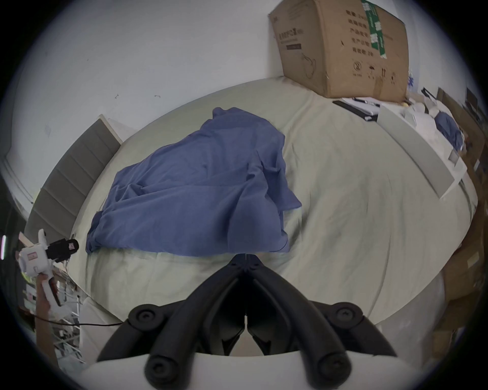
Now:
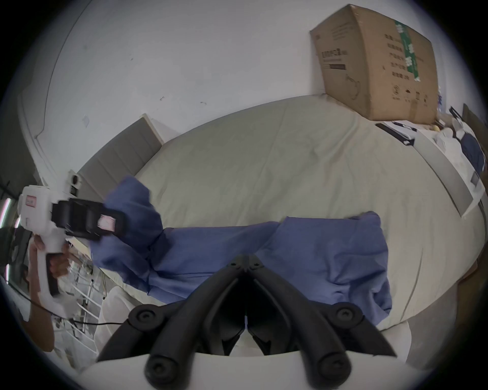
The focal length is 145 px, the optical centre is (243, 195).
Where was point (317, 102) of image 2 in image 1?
[272, 84]
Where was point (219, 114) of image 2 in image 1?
[174, 105]
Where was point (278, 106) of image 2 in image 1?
[232, 91]
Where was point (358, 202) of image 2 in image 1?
[302, 186]
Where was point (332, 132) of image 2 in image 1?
[281, 112]
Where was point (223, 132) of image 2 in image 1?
[173, 125]
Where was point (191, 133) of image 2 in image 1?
[146, 129]
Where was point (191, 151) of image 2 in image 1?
[142, 148]
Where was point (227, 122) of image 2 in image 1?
[179, 113]
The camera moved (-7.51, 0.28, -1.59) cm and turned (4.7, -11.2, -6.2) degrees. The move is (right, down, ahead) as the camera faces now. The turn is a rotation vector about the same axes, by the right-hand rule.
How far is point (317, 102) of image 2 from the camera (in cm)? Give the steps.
Match in image 1: (272, 84)
Lens distortion: too large to triangulate
Estimated depth: about 63.6 cm
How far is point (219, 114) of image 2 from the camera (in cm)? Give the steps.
Match in image 1: (174, 105)
Lens distortion: too large to triangulate
Estimated depth: about 103.7 cm
